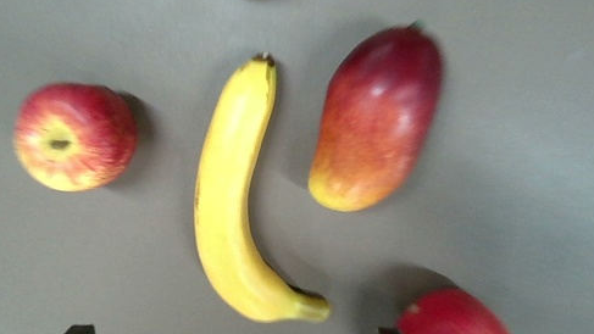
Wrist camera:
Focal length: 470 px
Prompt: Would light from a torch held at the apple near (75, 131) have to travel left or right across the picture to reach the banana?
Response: right

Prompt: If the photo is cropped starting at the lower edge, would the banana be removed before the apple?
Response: yes

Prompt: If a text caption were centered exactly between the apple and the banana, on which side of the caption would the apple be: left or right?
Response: left

